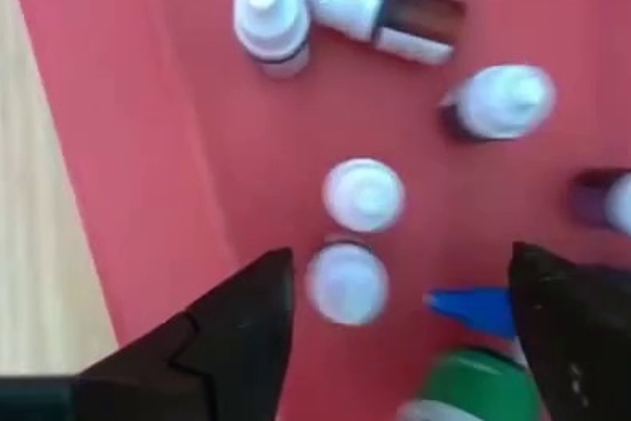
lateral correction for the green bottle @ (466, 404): Right.
